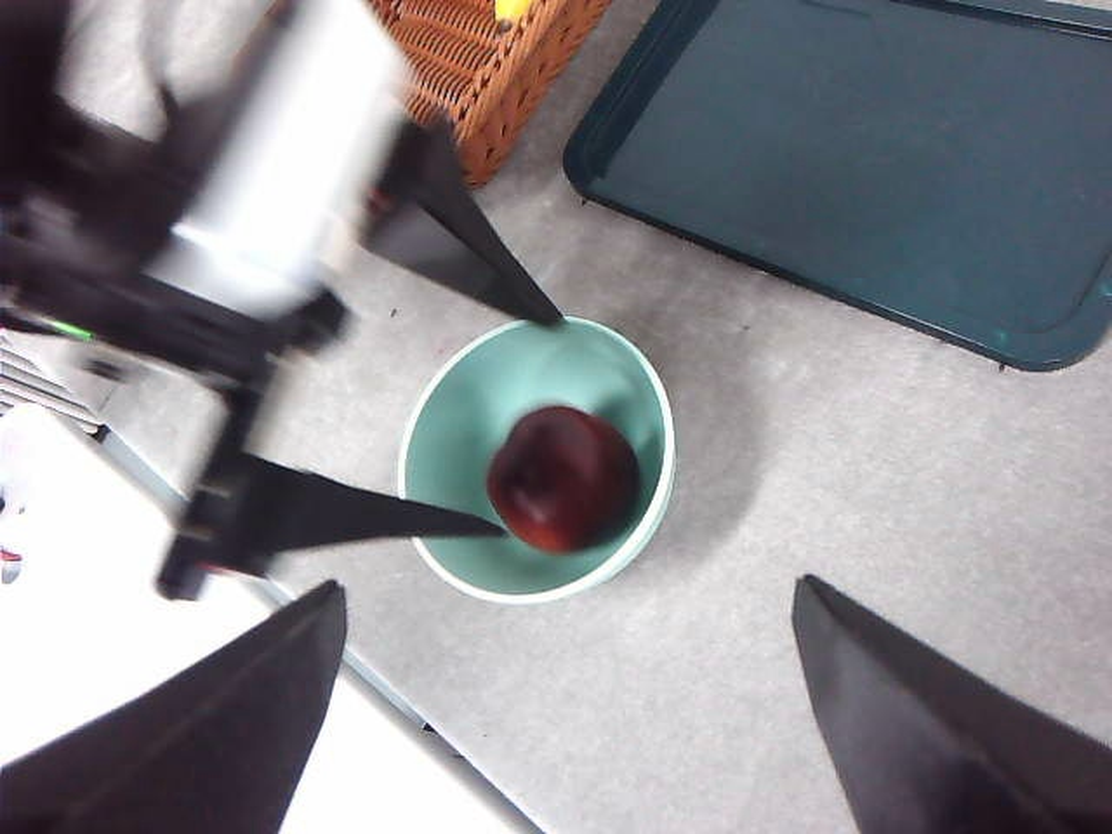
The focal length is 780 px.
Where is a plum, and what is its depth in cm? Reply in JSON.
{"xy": [563, 478], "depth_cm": 29.8}
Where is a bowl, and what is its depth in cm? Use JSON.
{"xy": [457, 397], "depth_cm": 35.0}
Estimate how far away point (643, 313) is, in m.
0.380
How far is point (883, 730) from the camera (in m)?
0.094
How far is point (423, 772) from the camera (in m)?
0.344
